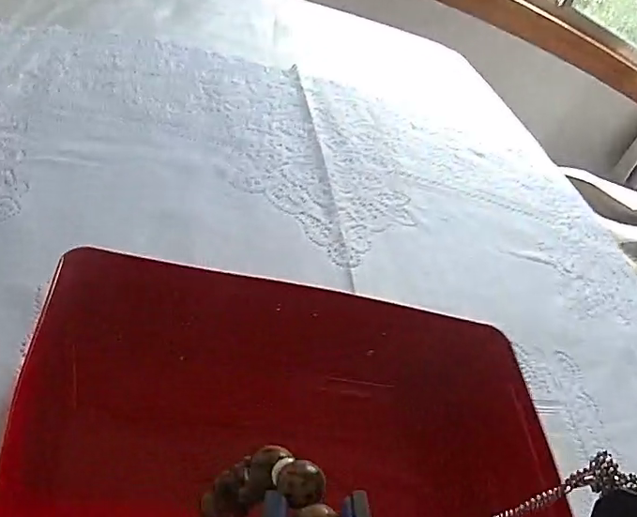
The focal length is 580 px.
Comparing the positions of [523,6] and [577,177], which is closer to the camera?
[577,177]

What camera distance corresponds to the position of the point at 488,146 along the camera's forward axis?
77.8 centimetres

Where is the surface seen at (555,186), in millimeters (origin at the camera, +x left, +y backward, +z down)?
(-334, -772, -113)

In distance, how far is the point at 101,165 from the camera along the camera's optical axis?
0.436 metres

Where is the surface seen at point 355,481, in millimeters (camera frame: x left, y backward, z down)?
(-20, -293, 119)

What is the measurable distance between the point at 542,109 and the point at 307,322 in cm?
219.4

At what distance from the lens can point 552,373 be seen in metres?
0.429

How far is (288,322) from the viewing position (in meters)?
0.309

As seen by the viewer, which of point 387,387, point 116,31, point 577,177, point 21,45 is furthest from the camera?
point 577,177

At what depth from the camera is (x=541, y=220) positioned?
64.7 cm

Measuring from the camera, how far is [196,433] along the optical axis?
0.283 metres

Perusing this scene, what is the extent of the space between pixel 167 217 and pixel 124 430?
18.2cm

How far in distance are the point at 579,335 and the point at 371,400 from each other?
25.5 cm

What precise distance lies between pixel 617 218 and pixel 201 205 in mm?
1484

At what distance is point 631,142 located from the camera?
2.365 metres

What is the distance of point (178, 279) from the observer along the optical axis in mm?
282

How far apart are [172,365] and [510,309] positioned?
297 mm

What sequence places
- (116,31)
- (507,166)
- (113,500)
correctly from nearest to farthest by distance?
1. (113,500)
2. (116,31)
3. (507,166)

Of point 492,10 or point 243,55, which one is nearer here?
point 243,55

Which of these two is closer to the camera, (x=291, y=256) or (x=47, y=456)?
(x=47, y=456)

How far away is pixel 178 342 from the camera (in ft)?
0.992

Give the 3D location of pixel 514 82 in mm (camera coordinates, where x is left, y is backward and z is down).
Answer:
(-749, -2097, -711)

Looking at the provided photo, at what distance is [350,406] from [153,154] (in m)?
0.273
